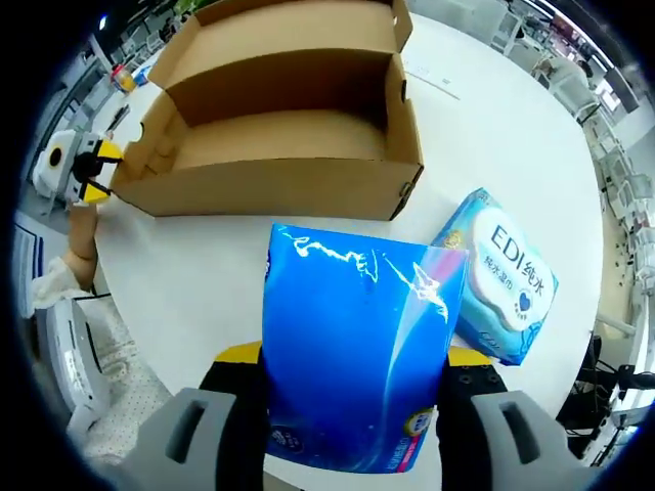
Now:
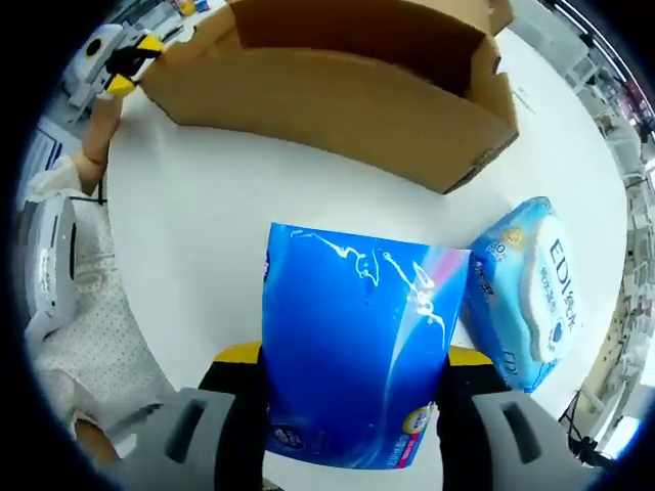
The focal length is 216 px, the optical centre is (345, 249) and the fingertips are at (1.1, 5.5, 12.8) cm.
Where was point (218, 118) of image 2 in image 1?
[189, 208]
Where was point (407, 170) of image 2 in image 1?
[353, 211]
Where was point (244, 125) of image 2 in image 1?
[212, 210]
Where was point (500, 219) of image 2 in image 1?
[447, 222]
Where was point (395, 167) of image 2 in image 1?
[342, 212]
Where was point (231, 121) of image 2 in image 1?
[201, 209]
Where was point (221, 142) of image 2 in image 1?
[198, 227]
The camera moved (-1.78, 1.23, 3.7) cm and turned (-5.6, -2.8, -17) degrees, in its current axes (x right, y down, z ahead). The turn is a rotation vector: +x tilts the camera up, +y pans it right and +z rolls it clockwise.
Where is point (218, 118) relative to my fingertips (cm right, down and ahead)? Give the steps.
Same point in image 1: (189, 208)
Lens distortion: too large to triangulate
Depth ≈ 13.9 cm
Right of the camera ≈ -11.2 cm
Down from the camera ≈ -11.6 cm
From the fingertips = (right, down, depth) − fingertips = (-11.2, -11.6, 13.9) − (1.1, 5.5, 12.8) = (-12.3, -17.1, 1.1) cm
Between the fingers? no
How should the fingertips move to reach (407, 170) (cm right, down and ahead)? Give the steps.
Same point in image 1: (353, 211)
Lens distortion: too large to triangulate
Depth ≈ 14.4 cm
Right of the camera ≈ 4.5 cm
Down from the camera ≈ -5.7 cm
From the fingertips = (right, down, depth) − fingertips = (4.5, -5.7, 14.4) − (1.1, 5.5, 12.8) = (3.4, -11.2, 1.6) cm
Between the fingers? no
